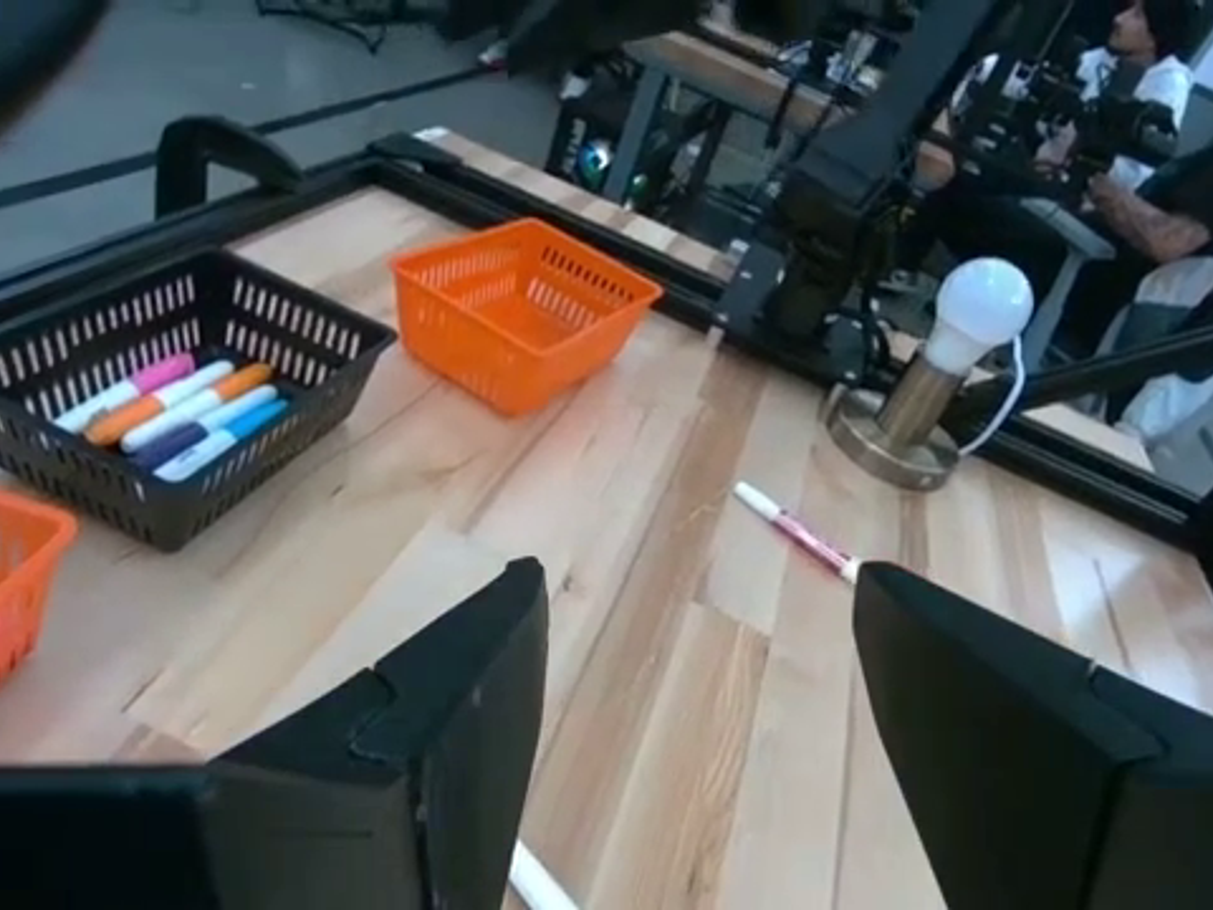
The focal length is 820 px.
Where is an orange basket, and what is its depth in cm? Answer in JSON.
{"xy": [524, 307], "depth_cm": 57.8}
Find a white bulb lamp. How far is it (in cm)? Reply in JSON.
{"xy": [895, 443], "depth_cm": 57.7}
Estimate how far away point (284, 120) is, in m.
2.869
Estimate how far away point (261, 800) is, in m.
0.039
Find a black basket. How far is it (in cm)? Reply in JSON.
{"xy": [216, 307], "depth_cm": 42.2}
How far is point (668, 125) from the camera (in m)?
2.408
